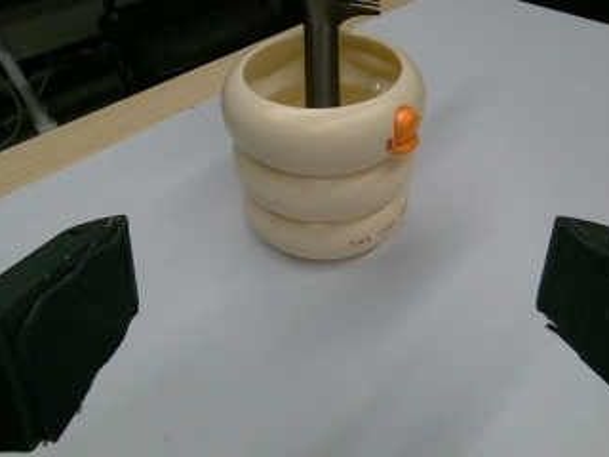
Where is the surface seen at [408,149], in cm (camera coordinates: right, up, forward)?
(4.8, 3.6, 19.0)

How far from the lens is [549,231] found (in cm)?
25.3

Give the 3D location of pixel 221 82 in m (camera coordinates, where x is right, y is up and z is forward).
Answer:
(-0.087, 0.154, 0.437)

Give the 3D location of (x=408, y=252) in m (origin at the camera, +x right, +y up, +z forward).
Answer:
(0.062, -0.014, 0.247)

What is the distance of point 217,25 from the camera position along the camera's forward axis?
101.8 cm

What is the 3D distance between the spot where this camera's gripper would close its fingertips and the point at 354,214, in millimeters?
105

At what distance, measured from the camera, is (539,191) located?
276mm

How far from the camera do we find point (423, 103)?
19.8cm

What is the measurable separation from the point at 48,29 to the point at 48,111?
32.3cm

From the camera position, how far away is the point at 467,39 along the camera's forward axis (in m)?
0.428

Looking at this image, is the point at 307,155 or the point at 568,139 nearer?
the point at 307,155

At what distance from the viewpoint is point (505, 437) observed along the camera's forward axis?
7.01 inches

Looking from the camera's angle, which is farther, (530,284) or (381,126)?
(530,284)

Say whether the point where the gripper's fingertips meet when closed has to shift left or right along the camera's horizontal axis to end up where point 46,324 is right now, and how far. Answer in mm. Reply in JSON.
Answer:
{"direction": "left", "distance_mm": 51}

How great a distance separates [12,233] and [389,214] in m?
0.246

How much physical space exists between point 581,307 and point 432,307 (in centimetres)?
14.6

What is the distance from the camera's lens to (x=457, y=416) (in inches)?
7.28

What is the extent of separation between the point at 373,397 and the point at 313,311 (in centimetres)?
5.4

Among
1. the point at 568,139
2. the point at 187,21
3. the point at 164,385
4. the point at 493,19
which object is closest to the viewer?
the point at 164,385

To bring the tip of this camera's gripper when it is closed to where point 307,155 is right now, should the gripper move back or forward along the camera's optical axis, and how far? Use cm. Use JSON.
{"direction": "forward", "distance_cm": 7.2}

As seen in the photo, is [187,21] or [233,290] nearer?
[233,290]

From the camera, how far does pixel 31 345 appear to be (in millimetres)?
61

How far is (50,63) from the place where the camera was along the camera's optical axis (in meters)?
1.639

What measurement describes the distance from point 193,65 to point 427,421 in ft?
3.150

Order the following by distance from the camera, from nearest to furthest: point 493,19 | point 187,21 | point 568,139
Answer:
point 568,139 < point 493,19 < point 187,21

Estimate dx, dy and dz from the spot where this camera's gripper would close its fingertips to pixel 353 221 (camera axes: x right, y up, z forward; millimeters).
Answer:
(15, 6, 111)

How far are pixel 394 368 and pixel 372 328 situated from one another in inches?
0.93
